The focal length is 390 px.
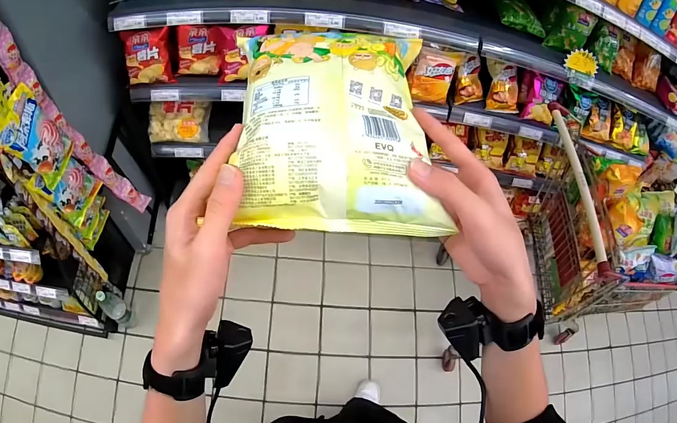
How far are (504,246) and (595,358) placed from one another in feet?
6.642

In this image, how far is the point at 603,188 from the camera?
92.2cm

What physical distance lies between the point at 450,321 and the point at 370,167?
149 mm

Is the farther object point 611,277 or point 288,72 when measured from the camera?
point 611,277

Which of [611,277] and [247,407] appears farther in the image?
[247,407]

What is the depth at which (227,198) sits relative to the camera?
0.254 m

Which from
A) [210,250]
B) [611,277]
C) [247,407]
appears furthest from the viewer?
[247,407]

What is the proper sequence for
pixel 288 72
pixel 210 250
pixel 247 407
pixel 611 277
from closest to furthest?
pixel 210 250, pixel 288 72, pixel 611 277, pixel 247 407

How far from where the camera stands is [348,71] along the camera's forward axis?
29.2cm

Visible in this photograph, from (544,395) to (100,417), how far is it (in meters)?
1.600

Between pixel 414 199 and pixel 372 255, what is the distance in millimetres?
1440

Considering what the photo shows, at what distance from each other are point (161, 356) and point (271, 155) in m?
0.178

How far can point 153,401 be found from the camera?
0.284 meters

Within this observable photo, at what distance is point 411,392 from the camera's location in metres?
1.424

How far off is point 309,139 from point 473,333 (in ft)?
0.694

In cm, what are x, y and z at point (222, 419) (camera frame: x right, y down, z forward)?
(-42.2, 77.8, 124.1)

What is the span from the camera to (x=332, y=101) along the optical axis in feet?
0.905

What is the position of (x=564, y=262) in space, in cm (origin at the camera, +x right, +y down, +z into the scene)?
(73.9, 14.6, 108.2)

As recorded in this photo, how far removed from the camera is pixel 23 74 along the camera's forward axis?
636 mm

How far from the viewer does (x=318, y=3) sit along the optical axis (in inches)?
38.51

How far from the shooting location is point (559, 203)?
44.53 inches

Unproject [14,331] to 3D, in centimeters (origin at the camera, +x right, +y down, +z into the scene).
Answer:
(-145.0, 51.6, 120.7)
